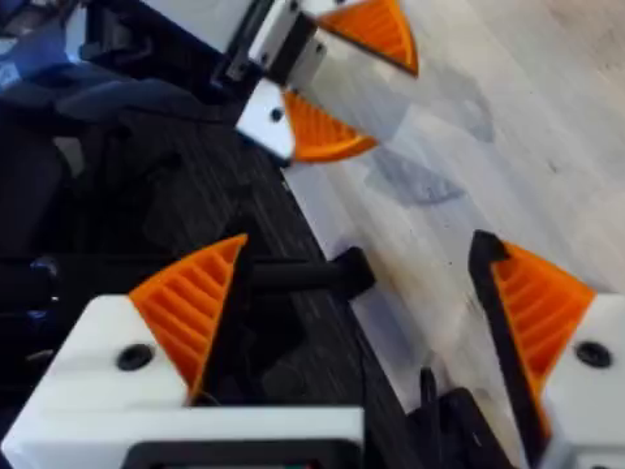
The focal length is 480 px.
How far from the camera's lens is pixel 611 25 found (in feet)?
1.210

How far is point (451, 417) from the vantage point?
396 mm

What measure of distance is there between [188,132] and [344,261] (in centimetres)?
157.9

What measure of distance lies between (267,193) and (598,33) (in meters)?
1.350

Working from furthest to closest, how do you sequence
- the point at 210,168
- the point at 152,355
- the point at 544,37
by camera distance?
the point at 210,168
the point at 544,37
the point at 152,355

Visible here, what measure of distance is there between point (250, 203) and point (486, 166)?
134.0 centimetres

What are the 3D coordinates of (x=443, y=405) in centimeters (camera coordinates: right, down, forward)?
(11.4, 14.9, 40.8)

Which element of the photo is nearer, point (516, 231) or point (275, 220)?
point (516, 231)

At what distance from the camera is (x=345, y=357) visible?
4.793 ft

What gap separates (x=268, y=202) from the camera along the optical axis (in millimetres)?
1664

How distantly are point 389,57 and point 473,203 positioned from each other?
18.6 cm

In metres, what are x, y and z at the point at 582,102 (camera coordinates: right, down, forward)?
(0.226, -0.111, 0.379)

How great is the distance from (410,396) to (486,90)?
299 millimetres

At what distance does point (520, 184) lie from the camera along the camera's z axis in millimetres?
406

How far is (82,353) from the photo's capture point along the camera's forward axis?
0.504ft

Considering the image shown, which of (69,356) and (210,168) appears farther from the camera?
(210,168)

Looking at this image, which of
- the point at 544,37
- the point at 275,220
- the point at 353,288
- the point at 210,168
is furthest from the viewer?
the point at 210,168

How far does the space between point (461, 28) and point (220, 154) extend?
144.5cm

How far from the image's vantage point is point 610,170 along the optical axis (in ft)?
1.197

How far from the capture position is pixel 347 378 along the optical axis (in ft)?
4.780

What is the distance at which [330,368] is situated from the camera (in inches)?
58.58

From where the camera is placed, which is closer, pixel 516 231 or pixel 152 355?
pixel 152 355

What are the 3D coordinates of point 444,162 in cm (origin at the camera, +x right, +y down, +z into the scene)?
(12.7, -7.0, 44.7)
